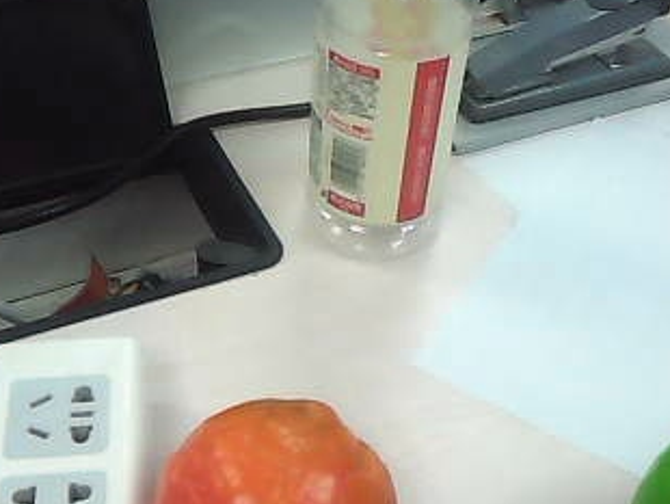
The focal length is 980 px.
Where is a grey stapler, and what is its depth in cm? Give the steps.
Location: (580, 48)
Edges: (556, 3), (579, 97)
Apparent size = √((579 − 556)² + (97 − 3)²) = 97 px
Physical size ≈ 5.1 cm
Depth = focal length × physical size / apparent size = 980 × 5.1 / 97 = 51.5 cm
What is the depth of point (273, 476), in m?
0.283
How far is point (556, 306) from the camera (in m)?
0.438
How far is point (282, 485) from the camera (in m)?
0.282
